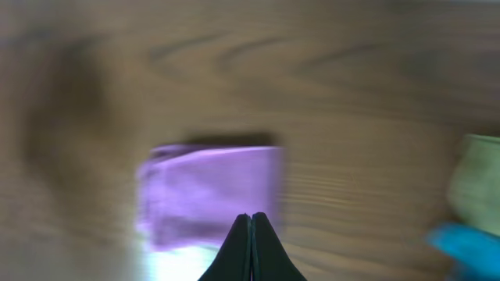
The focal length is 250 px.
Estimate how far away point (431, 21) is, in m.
0.315
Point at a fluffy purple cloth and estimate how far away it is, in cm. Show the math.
Position in the image: (207, 183)
Opposite edges: (139, 197), (276, 197)
Apparent span = 276 − 139 = 137 px
Actual span ≈ 17.2 cm
Depth = focal length × actual span / apparent span = 250 × 17.2 / 137 = 31.4 cm
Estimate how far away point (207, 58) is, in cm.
32.5
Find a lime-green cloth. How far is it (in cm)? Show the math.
Position in the image: (474, 191)
Opposite edges: (474, 135), (474, 226)
Apparent span = 226 − 135 = 91 px
Actual span ≈ 10.7 cm
Depth = focal length × actual span / apparent span = 250 × 10.7 / 91 = 29.4 cm
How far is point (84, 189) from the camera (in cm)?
32.3
